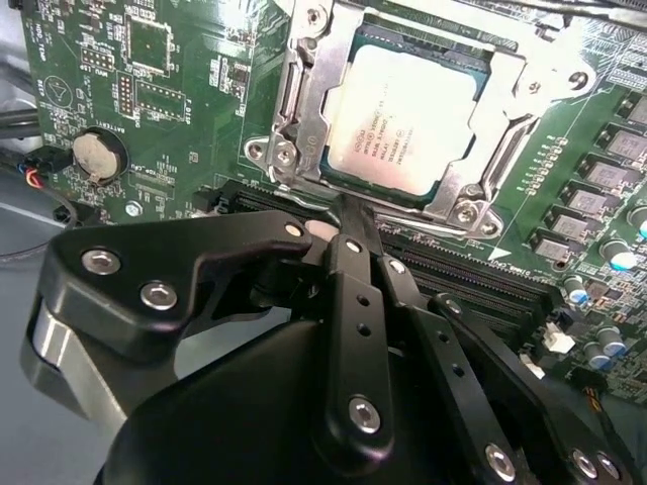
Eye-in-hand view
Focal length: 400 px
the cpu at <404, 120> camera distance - 13 centimetres
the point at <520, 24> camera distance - 12 centimetres
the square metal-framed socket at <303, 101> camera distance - 14 centimetres
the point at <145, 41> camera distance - 14 centimetres
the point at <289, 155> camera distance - 15 centimetres
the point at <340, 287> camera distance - 9 centimetres
